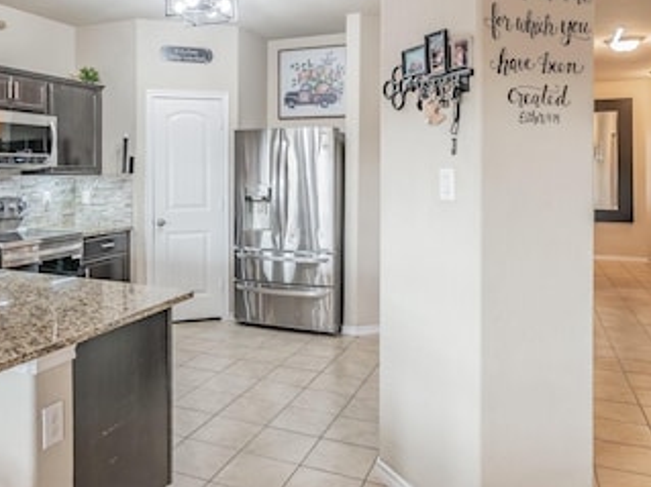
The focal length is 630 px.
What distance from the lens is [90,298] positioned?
2185 millimetres

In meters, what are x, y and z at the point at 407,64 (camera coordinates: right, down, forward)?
(0.31, -0.71, 2.49)

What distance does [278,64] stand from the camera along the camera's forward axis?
5.90 meters

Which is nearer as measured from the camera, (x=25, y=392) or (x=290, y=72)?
(x=25, y=392)

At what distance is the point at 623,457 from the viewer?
3.27 m

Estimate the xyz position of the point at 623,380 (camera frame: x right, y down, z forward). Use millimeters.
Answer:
(1814, 823, 4411)

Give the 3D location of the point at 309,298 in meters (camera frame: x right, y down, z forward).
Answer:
(-0.16, 0.42, 5.17)

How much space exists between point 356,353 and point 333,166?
4.70ft

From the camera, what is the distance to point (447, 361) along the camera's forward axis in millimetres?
2427

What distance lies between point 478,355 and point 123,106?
382 cm

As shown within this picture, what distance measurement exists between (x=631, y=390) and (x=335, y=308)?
2.01 meters

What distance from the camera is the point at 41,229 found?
4.61m

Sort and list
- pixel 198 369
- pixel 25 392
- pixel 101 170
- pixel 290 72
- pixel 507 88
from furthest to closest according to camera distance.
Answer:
pixel 290 72, pixel 101 170, pixel 198 369, pixel 507 88, pixel 25 392

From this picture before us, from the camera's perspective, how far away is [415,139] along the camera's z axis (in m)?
2.51

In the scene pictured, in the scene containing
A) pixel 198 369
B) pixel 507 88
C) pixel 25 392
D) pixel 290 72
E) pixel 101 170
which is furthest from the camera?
pixel 290 72

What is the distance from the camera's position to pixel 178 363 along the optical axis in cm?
429

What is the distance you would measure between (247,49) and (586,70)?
367cm

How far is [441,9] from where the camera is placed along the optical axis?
2311 mm

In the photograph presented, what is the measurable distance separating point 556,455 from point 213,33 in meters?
4.13

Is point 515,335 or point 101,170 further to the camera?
point 101,170

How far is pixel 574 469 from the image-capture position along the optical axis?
2.50m

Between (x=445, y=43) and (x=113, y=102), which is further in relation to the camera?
(x=113, y=102)

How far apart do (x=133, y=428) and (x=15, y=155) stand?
2.60 metres
